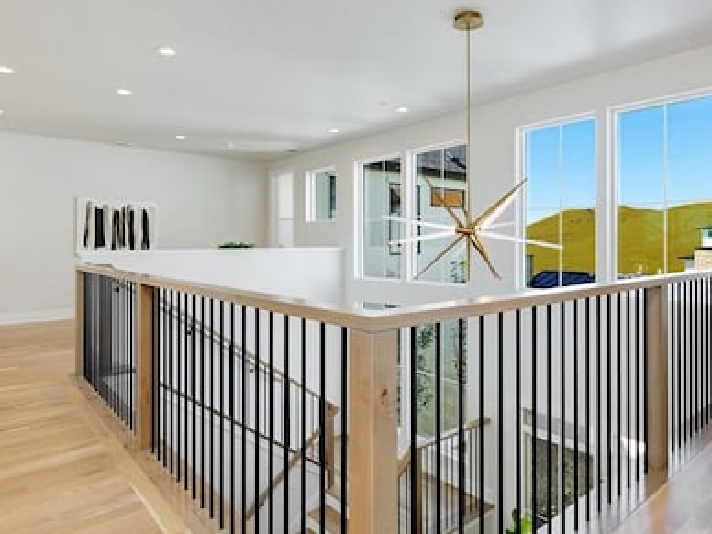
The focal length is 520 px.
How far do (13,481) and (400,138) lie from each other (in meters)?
5.48

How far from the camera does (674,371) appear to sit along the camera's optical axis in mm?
2929

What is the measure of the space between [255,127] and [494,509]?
521cm

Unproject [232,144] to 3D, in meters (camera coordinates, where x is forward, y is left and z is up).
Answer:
(7.79, 1.85, 1.86)

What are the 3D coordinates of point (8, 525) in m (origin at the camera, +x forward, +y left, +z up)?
(2.17, 1.41, -1.04)

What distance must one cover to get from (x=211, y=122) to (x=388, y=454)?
19.3ft

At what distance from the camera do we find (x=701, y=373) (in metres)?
3.19

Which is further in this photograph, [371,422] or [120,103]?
[120,103]

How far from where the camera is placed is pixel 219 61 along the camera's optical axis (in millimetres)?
4319

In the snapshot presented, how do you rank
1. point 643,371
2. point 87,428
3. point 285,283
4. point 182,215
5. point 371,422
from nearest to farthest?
1. point 371,422
2. point 643,371
3. point 87,428
4. point 285,283
5. point 182,215

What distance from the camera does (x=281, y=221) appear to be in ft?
30.6

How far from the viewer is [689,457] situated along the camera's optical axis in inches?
104

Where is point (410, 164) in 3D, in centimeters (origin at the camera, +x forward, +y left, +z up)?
(671, -71, 135)

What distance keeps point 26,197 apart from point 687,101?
797 cm

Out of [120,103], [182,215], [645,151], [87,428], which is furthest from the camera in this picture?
[182,215]

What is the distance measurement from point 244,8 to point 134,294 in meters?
1.94

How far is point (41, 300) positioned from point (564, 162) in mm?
7124

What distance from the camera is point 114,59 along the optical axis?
168 inches

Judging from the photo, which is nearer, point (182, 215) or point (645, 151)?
point (645, 151)

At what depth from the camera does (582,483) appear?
5.32 m

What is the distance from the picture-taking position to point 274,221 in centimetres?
944

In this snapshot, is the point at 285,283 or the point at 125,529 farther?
the point at 285,283

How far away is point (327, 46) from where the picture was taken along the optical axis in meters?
3.96
